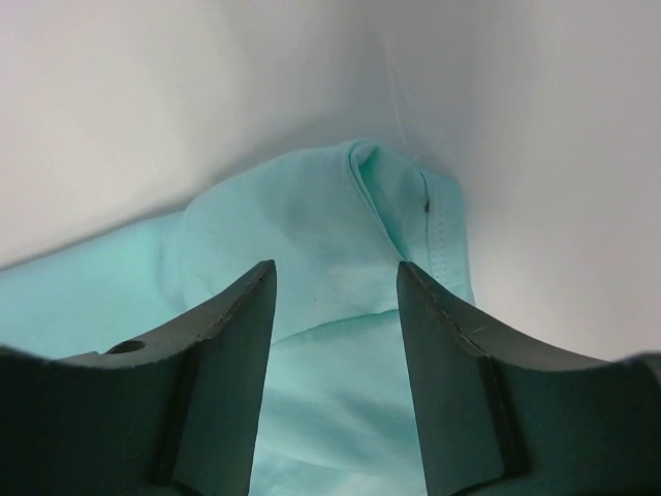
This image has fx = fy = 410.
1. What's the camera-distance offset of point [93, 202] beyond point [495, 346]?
16.0 cm
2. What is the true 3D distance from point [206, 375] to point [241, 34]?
14.5 cm
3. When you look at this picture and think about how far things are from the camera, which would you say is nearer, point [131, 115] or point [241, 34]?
Point [241, 34]
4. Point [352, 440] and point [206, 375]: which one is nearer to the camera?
Point [206, 375]
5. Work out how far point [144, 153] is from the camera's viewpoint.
20.9 cm
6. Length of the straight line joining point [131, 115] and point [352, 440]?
22.3 cm
